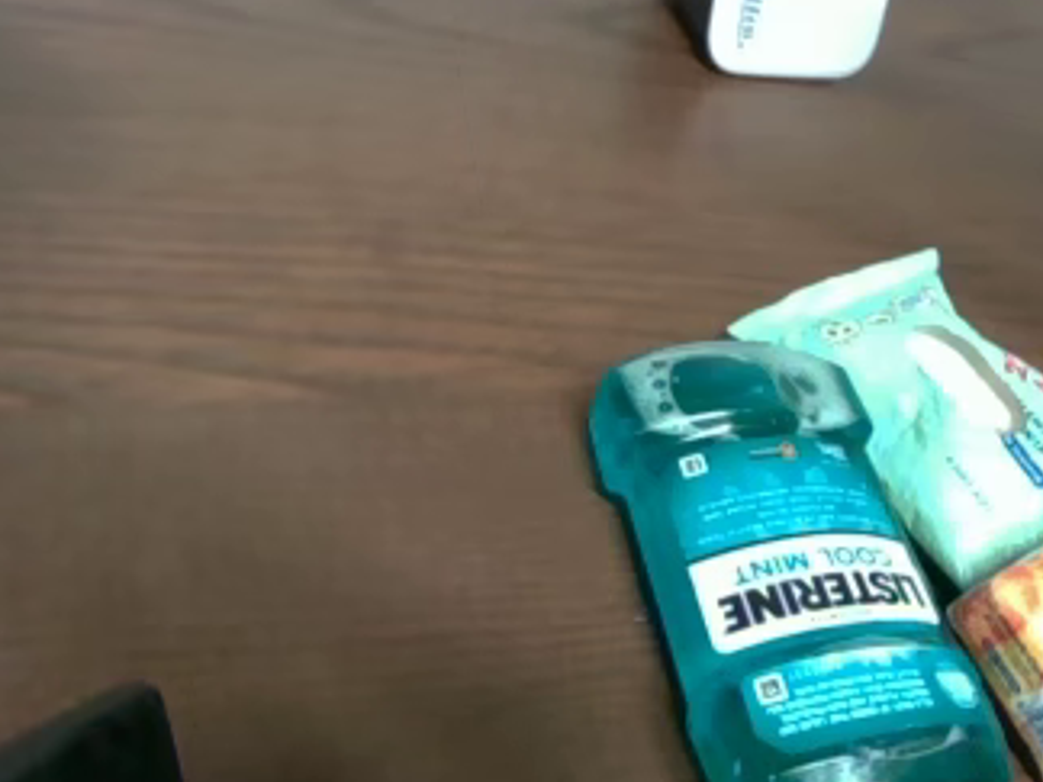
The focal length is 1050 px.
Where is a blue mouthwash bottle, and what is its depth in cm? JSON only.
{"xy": [841, 719], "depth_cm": 21.2}
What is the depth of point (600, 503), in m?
0.289
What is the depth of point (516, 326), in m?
0.333
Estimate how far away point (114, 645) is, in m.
0.230
